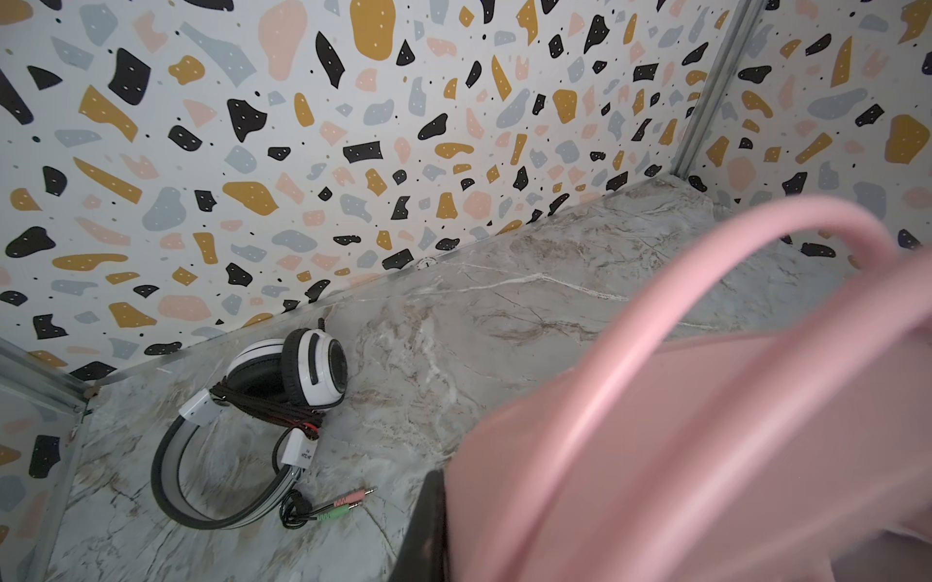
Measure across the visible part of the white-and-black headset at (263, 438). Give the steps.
Actual size ≈ 14.3 cm
Edges: (215, 386), (299, 477)
Size in the image = √((299 - 215)² + (477 - 386)²) = 124 px
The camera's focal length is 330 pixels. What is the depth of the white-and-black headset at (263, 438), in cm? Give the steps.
Depth = focal length × actual size / size in the image = 330 × 14.3 / 124 = 38.1 cm
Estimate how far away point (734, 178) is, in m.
0.666
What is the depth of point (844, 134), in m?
0.512
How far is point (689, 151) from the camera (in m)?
0.712
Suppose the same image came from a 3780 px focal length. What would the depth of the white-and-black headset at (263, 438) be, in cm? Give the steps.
Depth = focal length × actual size / size in the image = 3780 × 14.3 / 124 = 435.9 cm
